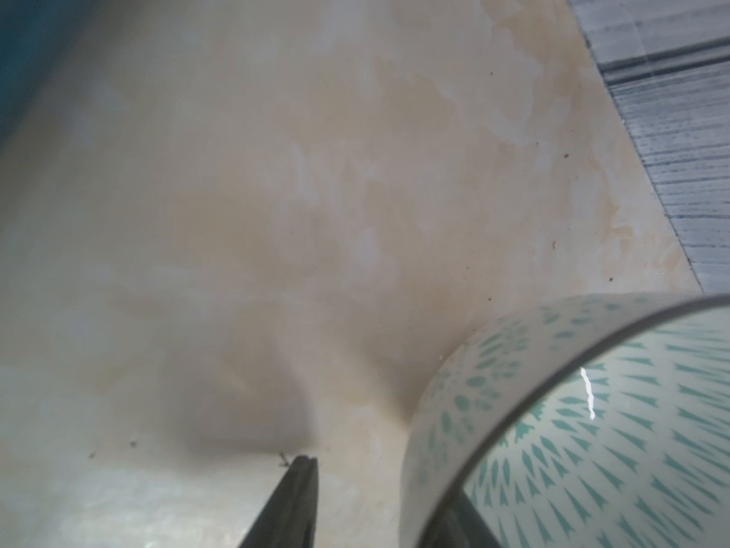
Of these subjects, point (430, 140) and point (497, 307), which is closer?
point (430, 140)

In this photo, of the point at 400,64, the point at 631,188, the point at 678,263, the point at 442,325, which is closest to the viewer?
the point at 400,64

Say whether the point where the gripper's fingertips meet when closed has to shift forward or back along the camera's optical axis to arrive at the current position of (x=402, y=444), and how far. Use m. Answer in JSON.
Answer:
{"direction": "forward", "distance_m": 0.019}

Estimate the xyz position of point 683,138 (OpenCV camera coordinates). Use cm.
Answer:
(14.3, -5.7, 14.5)

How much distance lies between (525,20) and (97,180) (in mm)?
135

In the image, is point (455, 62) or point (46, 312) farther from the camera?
point (455, 62)

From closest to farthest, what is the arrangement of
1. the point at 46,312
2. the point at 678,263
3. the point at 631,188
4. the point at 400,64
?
1. the point at 46,312
2. the point at 400,64
3. the point at 631,188
4. the point at 678,263

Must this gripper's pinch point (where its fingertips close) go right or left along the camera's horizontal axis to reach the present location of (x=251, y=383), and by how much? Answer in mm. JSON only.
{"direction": "left", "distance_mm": 29}

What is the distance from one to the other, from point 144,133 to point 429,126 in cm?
7.7

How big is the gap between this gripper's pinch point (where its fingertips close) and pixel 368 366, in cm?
2.7

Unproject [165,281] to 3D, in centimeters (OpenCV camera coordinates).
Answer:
(-4.6, 0.2, 7.0)

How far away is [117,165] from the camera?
63 millimetres

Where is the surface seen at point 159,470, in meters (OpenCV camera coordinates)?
(-0.053, 0.048, 0.076)

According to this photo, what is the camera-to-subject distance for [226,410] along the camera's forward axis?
81 millimetres

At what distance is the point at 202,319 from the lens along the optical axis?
0.244 feet

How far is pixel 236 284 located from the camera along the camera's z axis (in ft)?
0.252

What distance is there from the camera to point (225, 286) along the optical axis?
0.076 metres

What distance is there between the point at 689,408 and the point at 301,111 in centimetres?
15.8

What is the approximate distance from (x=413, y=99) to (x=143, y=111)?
0.230 feet

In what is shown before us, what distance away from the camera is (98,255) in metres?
0.064

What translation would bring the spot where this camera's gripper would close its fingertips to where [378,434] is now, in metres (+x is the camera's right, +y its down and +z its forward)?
(0.007, -0.002, 0.013)

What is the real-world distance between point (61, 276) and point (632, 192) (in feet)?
0.732

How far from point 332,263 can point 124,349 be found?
2.11 inches

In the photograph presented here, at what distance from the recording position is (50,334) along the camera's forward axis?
0.203ft

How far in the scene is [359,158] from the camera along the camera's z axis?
90 mm

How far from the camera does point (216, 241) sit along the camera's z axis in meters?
0.074
